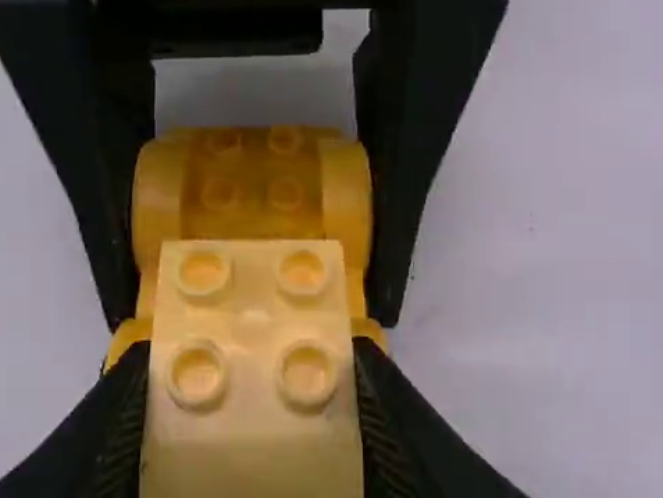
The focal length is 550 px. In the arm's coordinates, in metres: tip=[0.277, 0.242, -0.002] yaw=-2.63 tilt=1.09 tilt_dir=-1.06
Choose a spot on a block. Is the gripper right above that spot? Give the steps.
Block: pixel (253, 423)
Going straight down, the gripper lands at: (257, 370)
Gap right in the image ≈ -0.001 m
Gap up in the image ≈ -0.011 m
Image right, in the arm's axes = (cos(yaw), sin(yaw)) = (cos(-2.63), sin(-2.63)) = (-0.872, -0.490)
Image up, in the arm's axes = (-sin(yaw), cos(yaw)) = (0.490, -0.872)
Move = gap right × image right + gap up × image up = -0.001 × (-0.872, -0.490) + (-0.011) × (0.490, -0.872) = (-0.005, 0.010) m
Target = tip + move = (0.277, 0.242) + (-0.005, 0.010) = (0.272, 0.252) m
Length of the move = √((-0.005)² + 0.010²) = 0.011 m
Lined up (within 0.02 m)? 0.011 < 0.02, so yes
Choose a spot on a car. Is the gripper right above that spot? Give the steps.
Car: pixel (256, 195)
Going straight down, the gripper lands at: (257, 370)
Gap right in the image ≈ 0.000 m
Gap up in the image ≈ 0.043 m
Image right, in the arm's axes = (cos(yaw), sin(yaw)) = (cos(-2.63), sin(-2.63)) = (-0.872, -0.490)
Image up, in the arm's axes = (-sin(yaw), cos(yaw)) = (0.490, -0.872)
Move = gap right × image right + gap up × image up = 0.000 × (-0.872, -0.490) + 0.043 × (0.490, -0.872) = (0.021, -0.037) m
Target = tip + move = (0.277, 0.242) + (0.021, -0.037) = (0.298, 0.205) m
Length of the move = √(0.021² + (-0.037)²) = 0.043 m
Lined up (within 0.02 m)? 0.043 ≥ 0.02, so no
